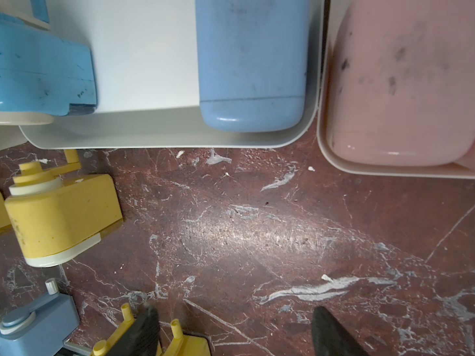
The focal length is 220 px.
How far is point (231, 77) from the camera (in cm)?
10.4
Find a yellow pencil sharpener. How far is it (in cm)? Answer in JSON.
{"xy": [64, 214], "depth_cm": 19.7}
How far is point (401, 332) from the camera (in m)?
0.205
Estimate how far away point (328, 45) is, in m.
0.123
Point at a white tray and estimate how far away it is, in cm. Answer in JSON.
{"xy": [138, 34], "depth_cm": 19.1}
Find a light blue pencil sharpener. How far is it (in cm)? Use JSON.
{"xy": [33, 330], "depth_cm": 29.1}
